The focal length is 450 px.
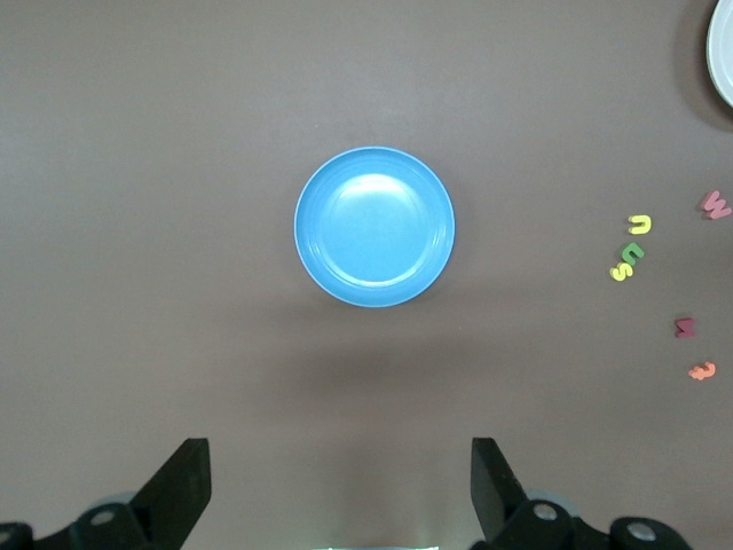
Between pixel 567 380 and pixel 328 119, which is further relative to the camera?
pixel 567 380

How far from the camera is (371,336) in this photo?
23.54 inches

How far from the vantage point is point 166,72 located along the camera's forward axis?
0.539 m

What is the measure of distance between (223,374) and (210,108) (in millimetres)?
350

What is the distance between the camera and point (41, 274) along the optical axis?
0.593 metres

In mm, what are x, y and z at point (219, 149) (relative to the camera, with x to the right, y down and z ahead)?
(-189, -164, 555)

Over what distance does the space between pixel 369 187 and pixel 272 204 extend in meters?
0.127

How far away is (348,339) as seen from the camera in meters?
0.599

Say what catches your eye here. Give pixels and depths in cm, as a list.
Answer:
- blue plate (375, 227): 56.5 cm

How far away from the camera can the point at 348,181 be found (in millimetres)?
554

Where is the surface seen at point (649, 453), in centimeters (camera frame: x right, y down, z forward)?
(39.5, 24.5, 62.1)

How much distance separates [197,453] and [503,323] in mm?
507

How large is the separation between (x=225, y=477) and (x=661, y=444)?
2.051 feet

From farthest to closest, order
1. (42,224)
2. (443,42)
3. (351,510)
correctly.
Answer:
(351,510)
(42,224)
(443,42)

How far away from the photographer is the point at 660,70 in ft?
1.721

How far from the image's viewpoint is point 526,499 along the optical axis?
0.117 meters

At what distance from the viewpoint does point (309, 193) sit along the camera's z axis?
1.792 feet
